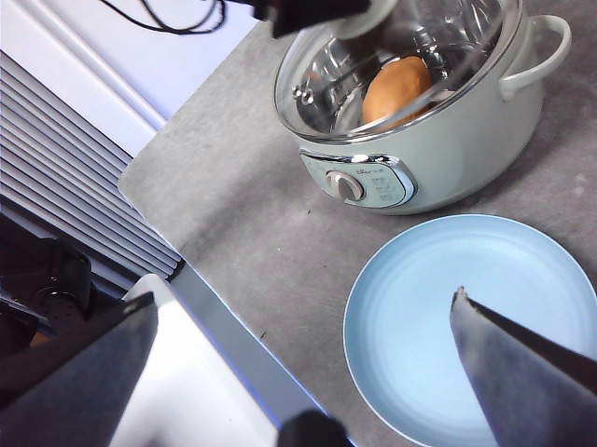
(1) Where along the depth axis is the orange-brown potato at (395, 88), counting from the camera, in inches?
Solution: Somewhere near 15.9 inches.
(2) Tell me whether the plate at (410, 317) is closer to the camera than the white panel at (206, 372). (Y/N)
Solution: Y.
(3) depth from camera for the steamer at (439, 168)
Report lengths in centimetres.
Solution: 36.5 centimetres, roughly.
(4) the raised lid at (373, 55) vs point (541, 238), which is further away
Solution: My answer is the raised lid at (373, 55).
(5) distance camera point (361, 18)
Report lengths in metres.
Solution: The camera is 0.368 metres from point (361, 18).
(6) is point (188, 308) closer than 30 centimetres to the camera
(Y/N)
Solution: N.
